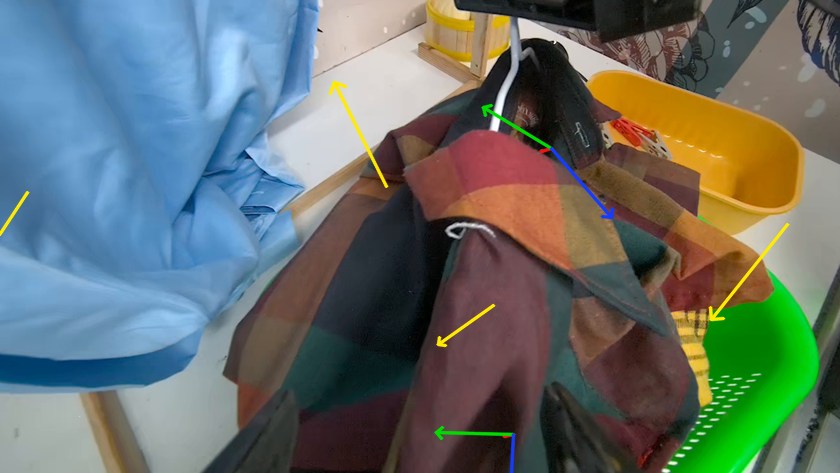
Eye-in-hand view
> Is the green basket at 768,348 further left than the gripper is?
no
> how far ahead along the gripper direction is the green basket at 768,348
roughly 113 mm
